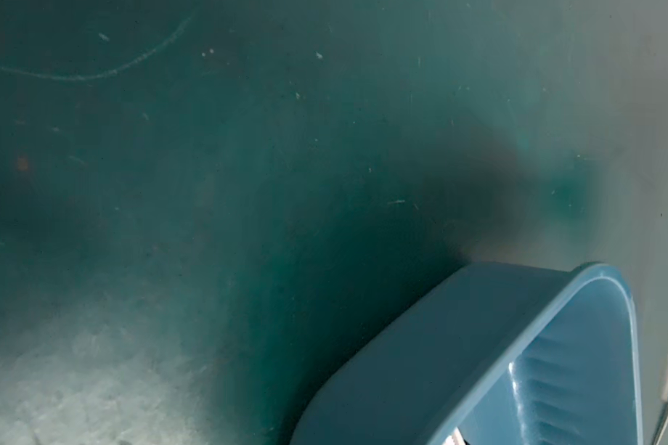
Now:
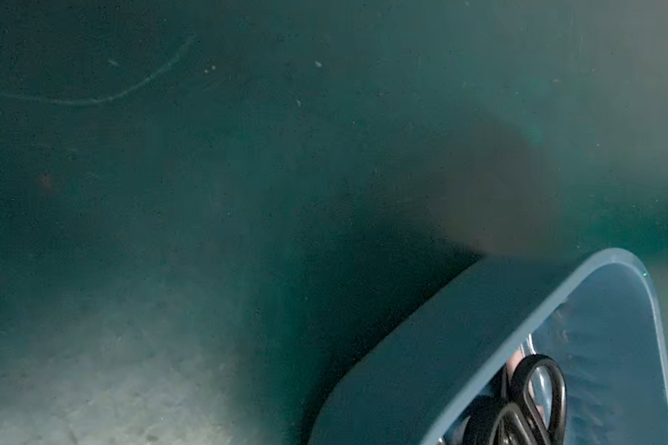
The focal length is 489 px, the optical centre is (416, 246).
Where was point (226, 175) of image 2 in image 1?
[218, 166]
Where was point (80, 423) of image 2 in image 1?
[47, 428]
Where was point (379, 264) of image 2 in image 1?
[367, 266]
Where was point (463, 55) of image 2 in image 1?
[461, 58]
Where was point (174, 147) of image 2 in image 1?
[165, 134]
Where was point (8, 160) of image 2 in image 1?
out of view
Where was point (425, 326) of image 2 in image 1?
[413, 332]
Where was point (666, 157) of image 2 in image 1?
[638, 171]
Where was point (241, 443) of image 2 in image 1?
out of view
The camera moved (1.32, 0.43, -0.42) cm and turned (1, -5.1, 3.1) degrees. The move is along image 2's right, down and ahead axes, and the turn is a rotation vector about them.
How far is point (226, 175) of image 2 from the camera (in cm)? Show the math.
Same point in image 1: (218, 166)
Lens distortion: small
Corrected for the turn = (218, 166) rotated by (-1, 5.1, -3.1) degrees = (264, 186)
Parallax in x = 264 - 226 = 38 px
Pixels from centre = 264 - 416 = -152 px
Depth = (focal length * move right - pixels from centre * move ahead) / parallax = (489 * 1.32 - (-152) * (-0.42)) / 38 = (645.48 - 63.84) / 38 = 581.64 / 38 = 15.3 cm
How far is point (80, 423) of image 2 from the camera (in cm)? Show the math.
Same point in image 1: (47, 428)
Lens distortion: small, but non-square pixels can throw off triangulation
Depth ~ 13.3 cm
